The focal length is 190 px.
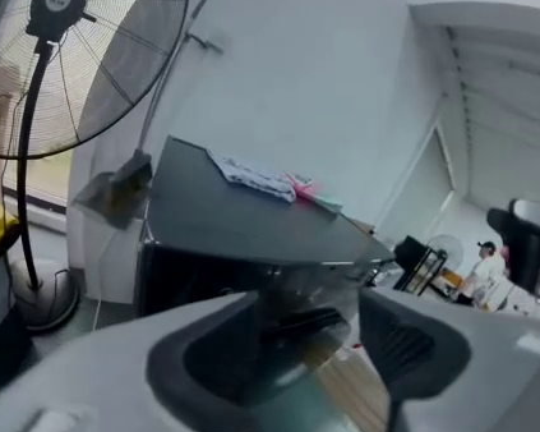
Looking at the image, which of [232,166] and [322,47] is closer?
[232,166]

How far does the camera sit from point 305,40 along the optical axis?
686mm

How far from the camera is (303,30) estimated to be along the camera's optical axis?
2.140 ft

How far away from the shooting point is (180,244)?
0.559 ft

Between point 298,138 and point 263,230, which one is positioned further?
point 298,138

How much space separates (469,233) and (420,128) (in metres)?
4.326

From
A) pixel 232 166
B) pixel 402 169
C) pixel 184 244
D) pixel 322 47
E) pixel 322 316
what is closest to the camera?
pixel 184 244

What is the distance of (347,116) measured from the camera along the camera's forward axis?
40.18 inches

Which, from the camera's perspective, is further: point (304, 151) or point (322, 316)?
point (304, 151)

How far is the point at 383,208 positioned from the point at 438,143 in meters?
1.537

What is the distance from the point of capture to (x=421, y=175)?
2163 millimetres

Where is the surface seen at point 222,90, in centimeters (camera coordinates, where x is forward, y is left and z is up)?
(71.1, 21.4, 51.9)

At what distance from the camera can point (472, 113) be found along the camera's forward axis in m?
1.378

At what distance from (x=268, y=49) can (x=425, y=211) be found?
12.576 ft

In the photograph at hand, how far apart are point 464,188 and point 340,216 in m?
5.287

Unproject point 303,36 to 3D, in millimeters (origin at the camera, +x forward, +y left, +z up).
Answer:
(671, -124, 837)

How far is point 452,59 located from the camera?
3.104ft

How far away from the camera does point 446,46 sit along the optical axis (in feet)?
2.816

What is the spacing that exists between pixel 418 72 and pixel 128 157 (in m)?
2.017

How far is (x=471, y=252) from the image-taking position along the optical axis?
10.763ft

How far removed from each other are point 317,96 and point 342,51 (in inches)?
11.96

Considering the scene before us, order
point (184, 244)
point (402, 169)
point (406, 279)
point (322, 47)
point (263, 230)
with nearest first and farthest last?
1. point (184, 244)
2. point (263, 230)
3. point (322, 47)
4. point (402, 169)
5. point (406, 279)

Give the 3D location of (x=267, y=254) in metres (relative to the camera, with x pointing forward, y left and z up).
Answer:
(0.224, 0.003, -0.045)
